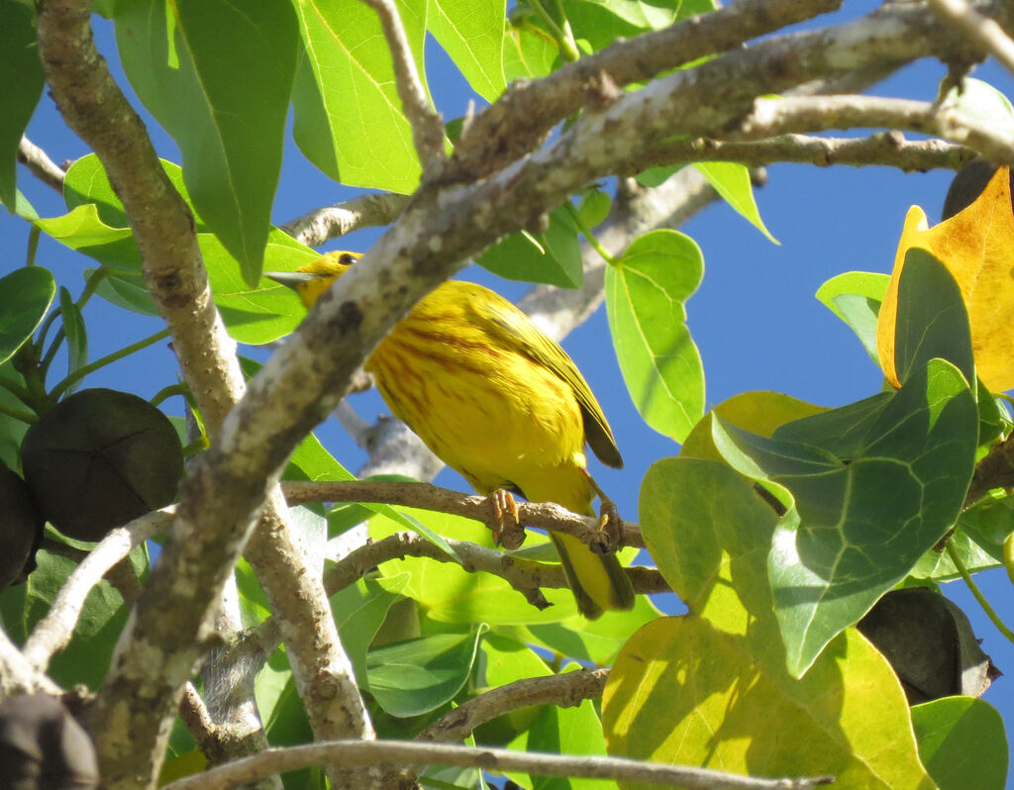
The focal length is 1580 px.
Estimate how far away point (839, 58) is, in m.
0.26
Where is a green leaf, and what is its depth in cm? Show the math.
Pixel: (858, 499)
Edges: (778, 624), (953, 365)
Size in the image = sqrt((953 - 778)^2 + (624 - 365)^2) = 313 px
Real size: about 6.5 cm
Depth = focal length * real size / size in the image = 1580 * 6.5 / 313 = 32.8 cm
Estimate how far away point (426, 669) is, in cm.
42.5
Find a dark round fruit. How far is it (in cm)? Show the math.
Pixel: (100, 462)
Edges: (28, 483), (177, 439)
Size in the image = sqrt((177 - 28)^2 + (483 - 439)^2) = 155 px
Real size: about 3.6 cm
Depth = focal length * real size / size in the image = 1580 * 3.6 / 155 = 36.7 cm
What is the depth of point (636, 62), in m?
0.27
